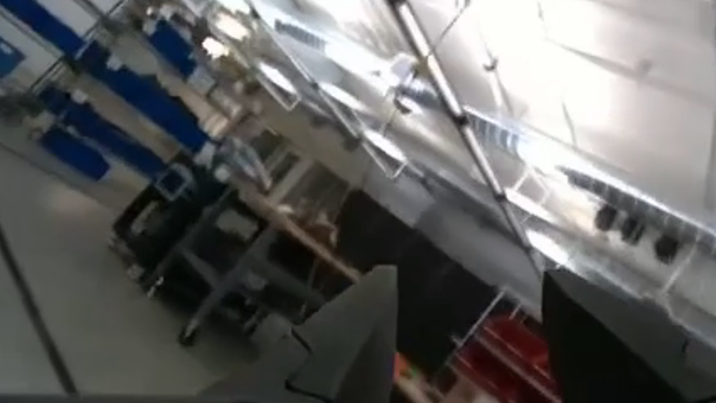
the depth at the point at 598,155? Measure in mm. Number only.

3802

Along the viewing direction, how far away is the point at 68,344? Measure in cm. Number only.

259.9

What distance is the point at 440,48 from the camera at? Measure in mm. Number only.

4138

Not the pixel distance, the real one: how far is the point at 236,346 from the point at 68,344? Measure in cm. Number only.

177.5

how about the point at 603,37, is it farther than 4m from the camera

no

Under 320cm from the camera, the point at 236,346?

no

